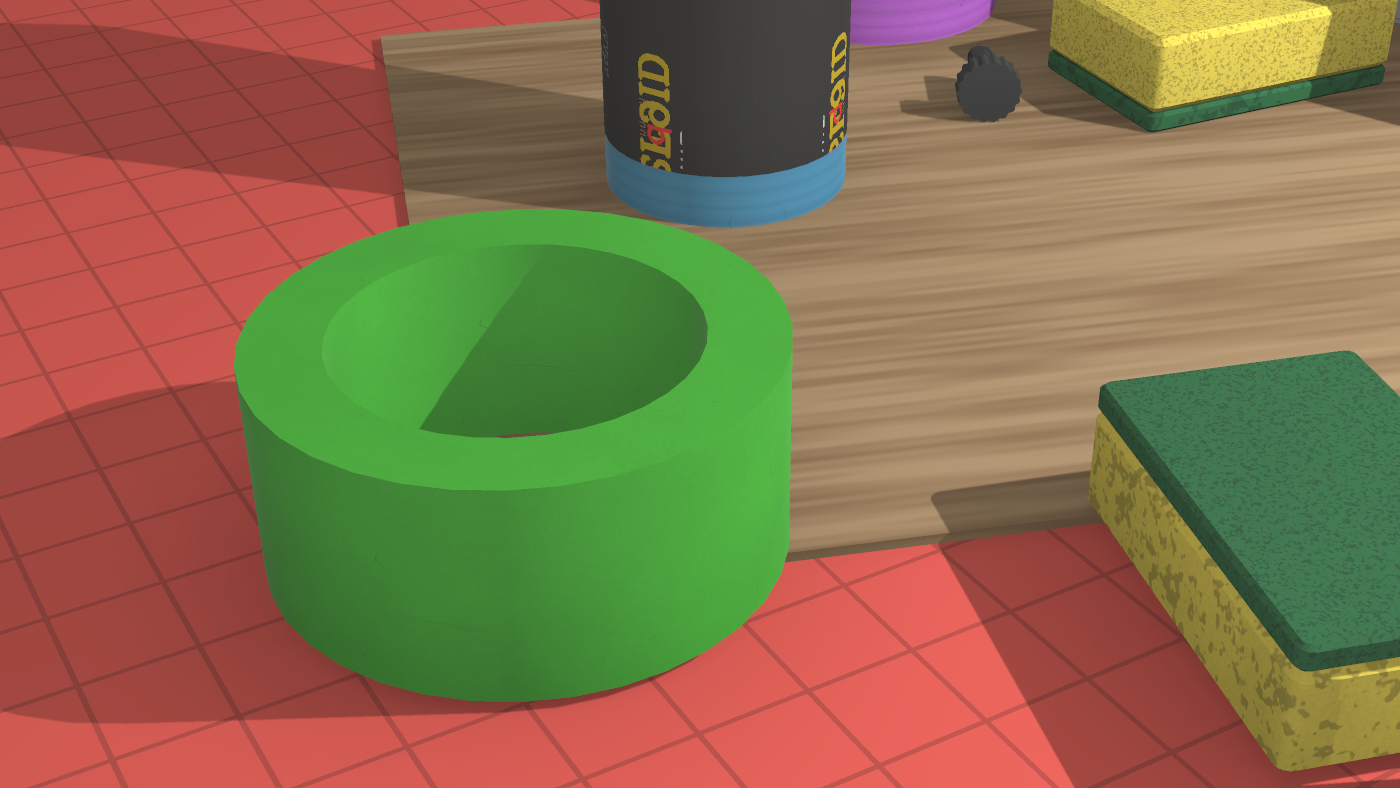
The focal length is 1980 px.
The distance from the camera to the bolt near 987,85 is 586mm.
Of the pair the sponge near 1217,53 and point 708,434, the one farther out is the sponge near 1217,53.
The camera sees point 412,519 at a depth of 351mm.
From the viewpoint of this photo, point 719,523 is 370mm away.
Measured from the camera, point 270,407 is 369mm away.
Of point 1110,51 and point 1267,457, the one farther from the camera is point 1110,51.
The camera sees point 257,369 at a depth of 381mm.
